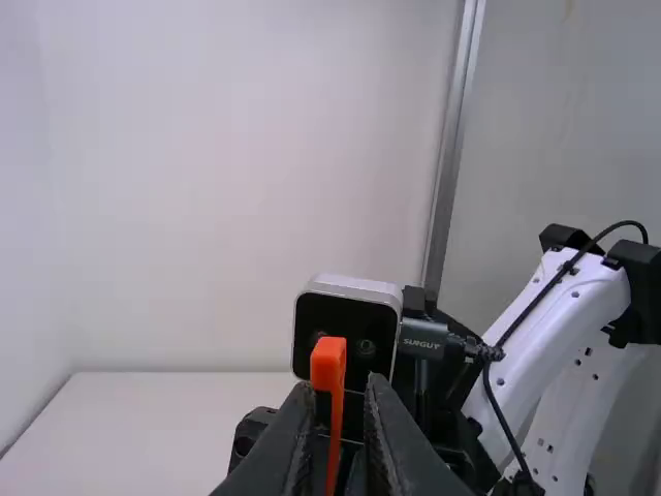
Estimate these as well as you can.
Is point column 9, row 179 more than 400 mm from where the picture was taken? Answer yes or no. yes
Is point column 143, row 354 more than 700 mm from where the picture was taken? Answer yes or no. yes
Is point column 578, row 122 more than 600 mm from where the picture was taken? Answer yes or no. yes
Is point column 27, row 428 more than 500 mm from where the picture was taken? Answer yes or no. yes
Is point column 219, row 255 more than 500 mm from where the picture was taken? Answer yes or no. yes
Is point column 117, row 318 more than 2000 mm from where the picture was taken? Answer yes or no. no
